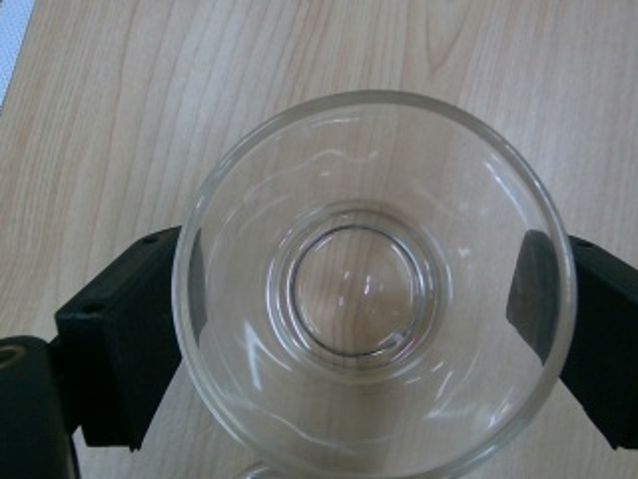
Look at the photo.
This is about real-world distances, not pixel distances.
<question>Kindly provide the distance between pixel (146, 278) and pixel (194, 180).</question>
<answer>102 millimeters.</answer>
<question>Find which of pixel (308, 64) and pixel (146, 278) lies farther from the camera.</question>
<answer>Pixel (308, 64).</answer>
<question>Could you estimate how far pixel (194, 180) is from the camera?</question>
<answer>171 millimeters.</answer>
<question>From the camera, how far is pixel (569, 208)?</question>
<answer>162 millimeters.</answer>
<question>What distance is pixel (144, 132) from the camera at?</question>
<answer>175 millimeters.</answer>
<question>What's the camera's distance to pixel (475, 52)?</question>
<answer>171 millimeters.</answer>
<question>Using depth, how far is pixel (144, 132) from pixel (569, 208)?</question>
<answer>168 millimeters.</answer>
